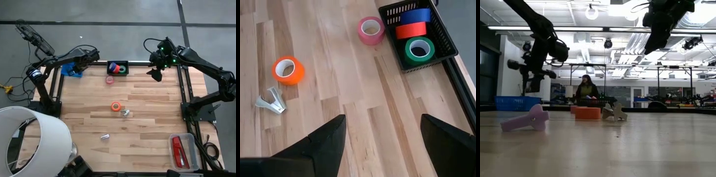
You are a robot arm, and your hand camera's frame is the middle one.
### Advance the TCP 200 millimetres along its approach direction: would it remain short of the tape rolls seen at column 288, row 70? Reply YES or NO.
YES

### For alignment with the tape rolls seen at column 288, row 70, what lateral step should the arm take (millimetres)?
198 millimetres left

